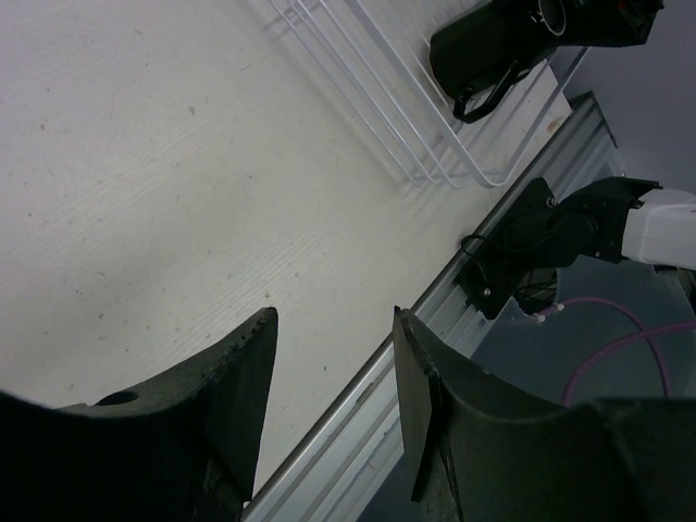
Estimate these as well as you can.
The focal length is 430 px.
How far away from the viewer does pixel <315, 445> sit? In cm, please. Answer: Roughly 37 centimeters.
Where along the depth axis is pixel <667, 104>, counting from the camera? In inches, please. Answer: The camera is 23 inches from pixel <667, 104>.
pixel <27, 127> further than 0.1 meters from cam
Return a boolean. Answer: True
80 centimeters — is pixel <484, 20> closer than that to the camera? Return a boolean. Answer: True
